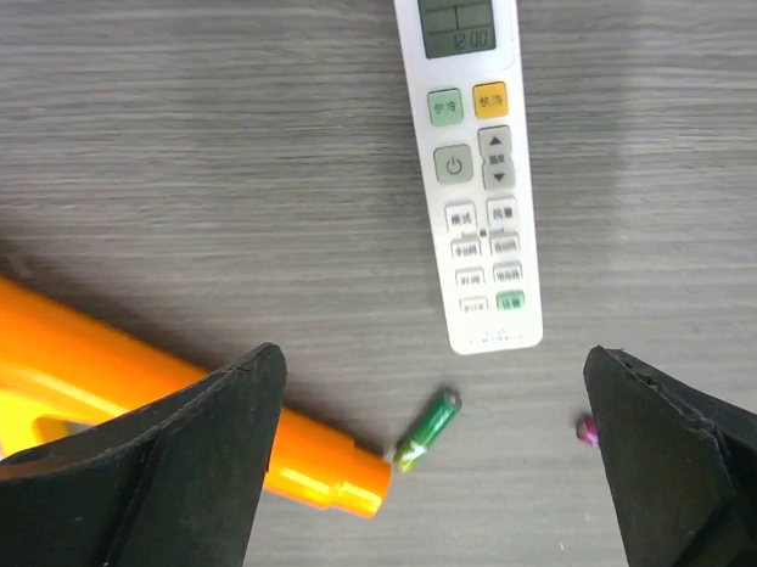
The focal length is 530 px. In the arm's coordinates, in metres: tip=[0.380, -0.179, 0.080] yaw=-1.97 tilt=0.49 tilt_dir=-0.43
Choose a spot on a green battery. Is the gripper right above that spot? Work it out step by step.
Green battery: pixel (446, 404)
Where the gripper would land: (443, 297)
Offset right in the picture ≈ 0.001 m
Offset up in the picture ≈ -0.055 m
Picture right, in the arm's axes = (cos(yaw), sin(yaw)) = (cos(-1.97), sin(-1.97)) = (-0.389, -0.921)
Picture up, in the arm's axes = (-sin(yaw), cos(yaw)) = (0.921, -0.389)
Move = offset right × picture right + offset up × picture up = 0.001 × (-0.389, -0.921) + (-0.055) × (0.921, -0.389) = (-0.051, 0.020) m
Target = tip + move = (0.380, -0.179) + (-0.051, 0.020) = (0.329, -0.159) m
Length of the move = √((-0.051)² + 0.020²) = 0.055 m
Lined up (within 0.02 m)? 0.055 ≥ 0.02, so no
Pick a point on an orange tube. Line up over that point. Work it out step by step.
Orange tube: pixel (20, 343)
Where the gripper would land: (443, 297)
Offset right in the picture ≈ -0.148 m
Offset up in the picture ≈ -0.012 m
Picture right, in the arm's axes = (cos(yaw), sin(yaw)) = (cos(-1.97), sin(-1.97)) = (-0.389, -0.921)
Picture up, in the arm's axes = (-sin(yaw), cos(yaw)) = (0.921, -0.389)
Move = offset right × picture right + offset up × picture up = -0.148 × (-0.389, -0.921) + (-0.012) × (0.921, -0.389) = (0.047, 0.141) m
Target = tip + move = (0.380, -0.179) + (0.047, 0.141) = (0.427, -0.038) m
Length of the move = √(0.047² + 0.141²) = 0.149 m
Lined up already (within 0.02 m)? 0.149 ≥ 0.02, so no
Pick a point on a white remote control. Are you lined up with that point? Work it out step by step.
White remote control: pixel (460, 33)
Where the gripper would land: (443, 297)
Offset right in the picture ≈ 0.005 m
Offset up in the picture ≈ 0.086 m
Picture right, in the arm's axes = (cos(yaw), sin(yaw)) = (cos(-1.97), sin(-1.97)) = (-0.389, -0.921)
Picture up, in the arm's axes = (-sin(yaw), cos(yaw)) = (0.921, -0.389)
Move = offset right × picture right + offset up × picture up = 0.005 × (-0.389, -0.921) + 0.086 × (0.921, -0.389) = (0.077, -0.038) m
Target = tip + move = (0.380, -0.179) + (0.077, -0.038) = (0.457, -0.217) m
Length of the move = √(0.077² + (-0.038)²) = 0.086 m
Lined up (within 0.02 m)? 0.086 ≥ 0.02, so no
